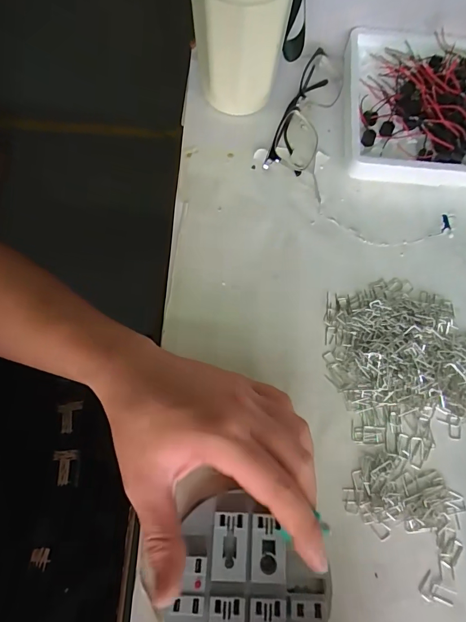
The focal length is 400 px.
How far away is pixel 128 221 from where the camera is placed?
1.22 metres

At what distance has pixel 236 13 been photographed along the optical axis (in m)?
0.29

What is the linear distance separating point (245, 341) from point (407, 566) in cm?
18.6

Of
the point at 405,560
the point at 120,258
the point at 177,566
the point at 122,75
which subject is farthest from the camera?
the point at 120,258

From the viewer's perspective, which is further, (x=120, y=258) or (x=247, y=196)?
(x=120, y=258)

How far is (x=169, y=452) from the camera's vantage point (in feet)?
0.74

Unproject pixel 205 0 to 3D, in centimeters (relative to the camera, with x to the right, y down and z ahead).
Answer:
(-1.9, -21.8, 27.8)

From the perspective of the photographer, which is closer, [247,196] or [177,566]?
[177,566]

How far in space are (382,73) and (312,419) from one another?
33.9cm

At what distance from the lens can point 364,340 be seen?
30.9 cm

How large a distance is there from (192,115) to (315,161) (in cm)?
12.5

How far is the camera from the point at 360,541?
265 millimetres

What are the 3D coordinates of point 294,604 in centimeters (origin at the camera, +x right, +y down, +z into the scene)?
(3.6, 17.2, 23.2)

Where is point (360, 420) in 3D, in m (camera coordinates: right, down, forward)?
(0.094, 0.081, 0.292)

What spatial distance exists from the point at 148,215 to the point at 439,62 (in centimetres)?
91.6

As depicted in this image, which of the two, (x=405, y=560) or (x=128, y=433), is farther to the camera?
(x=405, y=560)

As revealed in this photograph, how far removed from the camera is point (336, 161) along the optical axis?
1.209 ft

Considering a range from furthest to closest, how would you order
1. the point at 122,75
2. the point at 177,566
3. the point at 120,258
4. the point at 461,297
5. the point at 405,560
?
the point at 120,258
the point at 122,75
the point at 461,297
the point at 405,560
the point at 177,566

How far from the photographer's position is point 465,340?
31.4 centimetres

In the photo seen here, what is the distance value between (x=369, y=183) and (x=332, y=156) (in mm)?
45

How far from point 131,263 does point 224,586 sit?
3.717ft

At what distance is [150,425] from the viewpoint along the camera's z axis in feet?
0.75

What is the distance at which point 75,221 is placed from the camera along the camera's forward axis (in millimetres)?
1243
